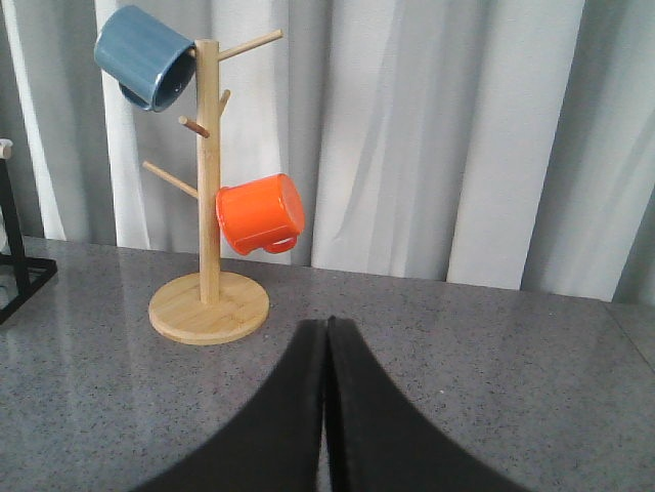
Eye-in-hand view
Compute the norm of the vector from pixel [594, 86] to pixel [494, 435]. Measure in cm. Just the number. 39.0
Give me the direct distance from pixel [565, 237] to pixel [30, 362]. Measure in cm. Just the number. 61.8
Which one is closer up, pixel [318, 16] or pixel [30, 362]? pixel [30, 362]
